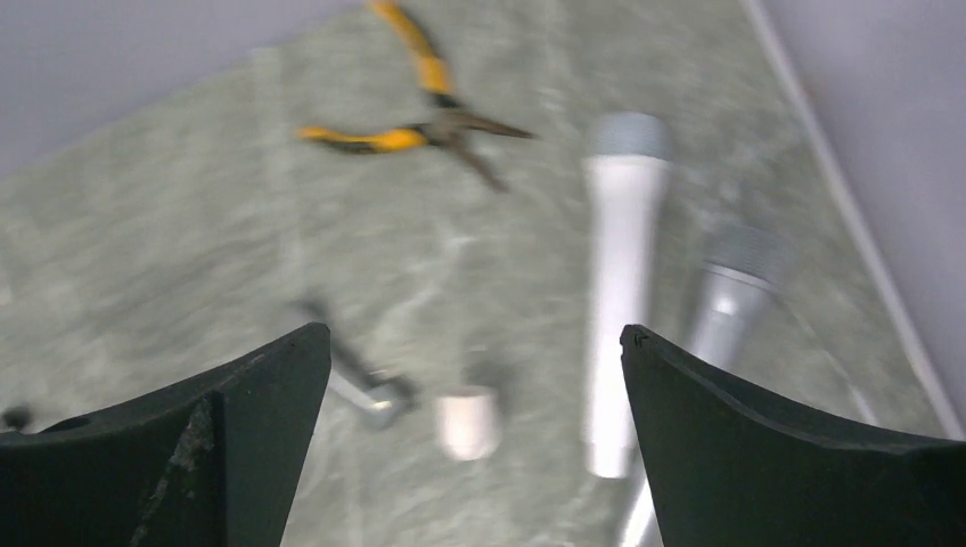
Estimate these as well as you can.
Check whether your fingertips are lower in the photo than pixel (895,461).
No.
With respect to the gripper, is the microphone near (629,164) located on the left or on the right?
Going by the photo, right.
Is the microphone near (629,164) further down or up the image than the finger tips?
In the image, the microphone near (629,164) appears further up.
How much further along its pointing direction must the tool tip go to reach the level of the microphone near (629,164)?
Estimated 16.3 centimetres.
